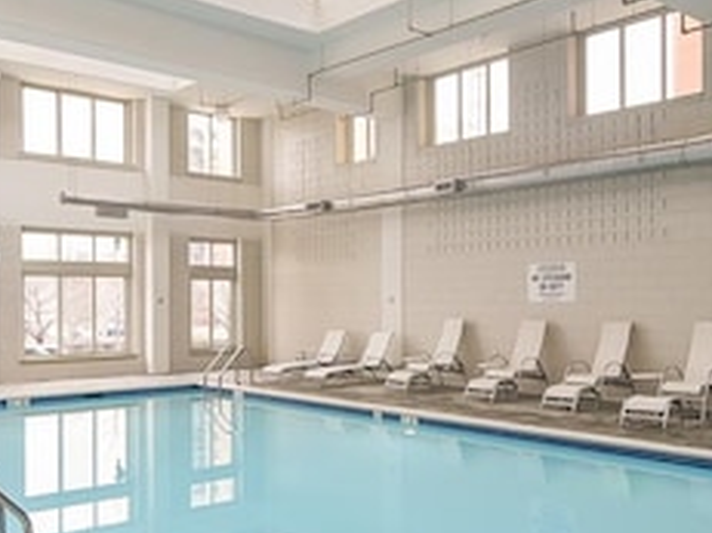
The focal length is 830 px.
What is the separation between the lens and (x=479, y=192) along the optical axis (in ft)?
34.1

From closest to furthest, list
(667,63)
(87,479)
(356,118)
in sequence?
(87,479) → (667,63) → (356,118)

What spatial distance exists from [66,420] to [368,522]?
5772 millimetres

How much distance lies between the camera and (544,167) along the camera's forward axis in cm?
938

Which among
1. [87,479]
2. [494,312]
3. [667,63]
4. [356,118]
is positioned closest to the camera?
[87,479]

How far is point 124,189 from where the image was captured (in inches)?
524

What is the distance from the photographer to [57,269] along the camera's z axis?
12.8 meters

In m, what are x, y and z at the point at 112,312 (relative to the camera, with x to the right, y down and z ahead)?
(-3.81, 0.77, 13.49)

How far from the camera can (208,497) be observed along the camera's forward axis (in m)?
6.39

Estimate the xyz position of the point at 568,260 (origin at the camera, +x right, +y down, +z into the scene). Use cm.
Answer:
(257, -6, 967)

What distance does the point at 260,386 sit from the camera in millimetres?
11959

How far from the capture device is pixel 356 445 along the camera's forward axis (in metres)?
8.21

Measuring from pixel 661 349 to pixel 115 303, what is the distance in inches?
339

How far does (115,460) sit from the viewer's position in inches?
308

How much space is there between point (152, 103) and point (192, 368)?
429 cm

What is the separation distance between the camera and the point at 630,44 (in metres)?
9.29

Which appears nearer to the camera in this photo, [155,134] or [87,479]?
[87,479]

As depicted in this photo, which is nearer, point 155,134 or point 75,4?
point 75,4

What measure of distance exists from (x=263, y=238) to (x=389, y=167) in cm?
353

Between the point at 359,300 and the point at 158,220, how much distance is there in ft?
11.4

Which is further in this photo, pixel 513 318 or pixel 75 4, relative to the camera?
pixel 513 318

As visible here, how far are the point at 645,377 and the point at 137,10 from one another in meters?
6.43

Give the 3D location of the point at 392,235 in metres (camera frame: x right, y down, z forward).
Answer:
(0.60, -0.43, 12.20)
